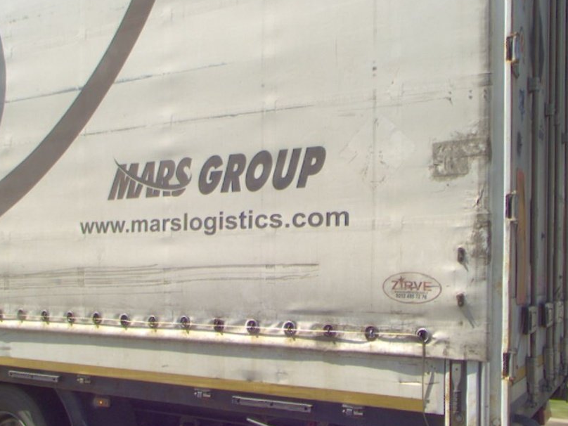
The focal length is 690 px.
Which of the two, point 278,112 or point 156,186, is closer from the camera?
point 278,112

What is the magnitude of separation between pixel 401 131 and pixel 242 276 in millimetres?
978

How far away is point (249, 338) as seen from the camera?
3.26 m

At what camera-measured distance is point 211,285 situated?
3364 millimetres

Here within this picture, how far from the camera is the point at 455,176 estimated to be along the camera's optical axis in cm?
291

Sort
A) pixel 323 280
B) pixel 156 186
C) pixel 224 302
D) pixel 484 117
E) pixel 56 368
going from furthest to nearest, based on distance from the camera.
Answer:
pixel 56 368, pixel 156 186, pixel 224 302, pixel 323 280, pixel 484 117

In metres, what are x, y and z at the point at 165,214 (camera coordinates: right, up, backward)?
(-0.62, 0.00, -3.54)

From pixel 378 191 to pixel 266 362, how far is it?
0.92 metres

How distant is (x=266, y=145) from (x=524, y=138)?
113 cm

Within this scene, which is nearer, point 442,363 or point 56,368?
point 442,363

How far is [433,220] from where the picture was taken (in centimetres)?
292

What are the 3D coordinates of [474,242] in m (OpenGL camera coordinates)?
(0.76, -0.12, -2.84)

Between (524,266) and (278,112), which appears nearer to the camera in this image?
(524,266)

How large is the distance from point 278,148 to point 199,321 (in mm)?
912

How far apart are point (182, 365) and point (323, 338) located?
787 millimetres

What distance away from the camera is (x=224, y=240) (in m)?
3.37

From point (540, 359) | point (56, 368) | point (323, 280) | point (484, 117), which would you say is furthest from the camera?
point (56, 368)

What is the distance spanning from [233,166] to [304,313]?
76 cm

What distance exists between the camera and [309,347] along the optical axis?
10.2ft

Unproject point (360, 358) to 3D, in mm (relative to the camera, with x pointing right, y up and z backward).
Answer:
(332, -608, -2993)

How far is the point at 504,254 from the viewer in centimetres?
279

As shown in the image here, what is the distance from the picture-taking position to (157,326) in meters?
3.50

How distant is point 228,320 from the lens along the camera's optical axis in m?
3.33
